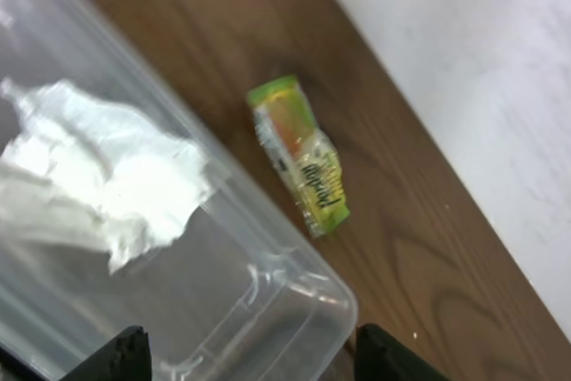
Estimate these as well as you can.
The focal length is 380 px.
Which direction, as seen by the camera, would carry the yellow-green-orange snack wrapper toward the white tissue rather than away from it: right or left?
left

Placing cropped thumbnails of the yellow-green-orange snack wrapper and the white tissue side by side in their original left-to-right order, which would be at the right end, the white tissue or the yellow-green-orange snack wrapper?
the yellow-green-orange snack wrapper

